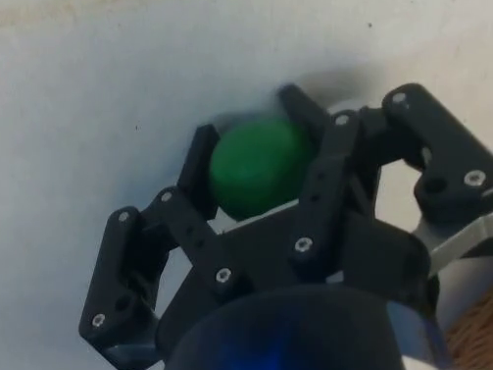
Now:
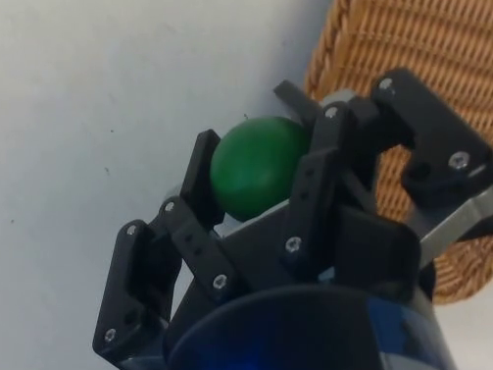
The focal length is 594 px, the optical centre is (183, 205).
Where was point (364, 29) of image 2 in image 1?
out of view
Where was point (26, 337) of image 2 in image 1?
out of view
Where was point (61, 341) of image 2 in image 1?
out of view
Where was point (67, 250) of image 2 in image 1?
out of view
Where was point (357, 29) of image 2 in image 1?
out of view
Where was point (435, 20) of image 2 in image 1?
out of view
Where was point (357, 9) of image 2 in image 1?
out of view
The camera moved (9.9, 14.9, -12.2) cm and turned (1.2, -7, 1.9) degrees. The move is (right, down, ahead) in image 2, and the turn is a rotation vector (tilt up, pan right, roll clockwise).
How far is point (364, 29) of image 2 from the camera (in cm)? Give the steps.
Match in image 1: out of view, so can't triangulate
Depth by eye ≈ 39.6 cm
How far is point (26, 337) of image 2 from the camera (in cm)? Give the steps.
Match in image 1: out of view, so can't triangulate
Depth by eye ≈ 67.6 cm
